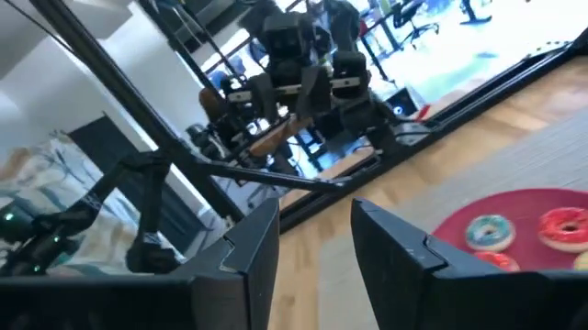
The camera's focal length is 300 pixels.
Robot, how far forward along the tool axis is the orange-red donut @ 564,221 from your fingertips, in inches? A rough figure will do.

6 in

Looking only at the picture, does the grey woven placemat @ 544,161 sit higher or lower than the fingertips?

higher

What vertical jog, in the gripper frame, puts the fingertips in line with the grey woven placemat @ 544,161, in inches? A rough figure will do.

down: 3 in

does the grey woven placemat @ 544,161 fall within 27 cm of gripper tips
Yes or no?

no

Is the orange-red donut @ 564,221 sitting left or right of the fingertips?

right

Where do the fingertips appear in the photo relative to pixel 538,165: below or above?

below

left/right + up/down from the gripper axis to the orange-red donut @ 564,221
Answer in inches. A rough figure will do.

right: 10 in / down: 4 in

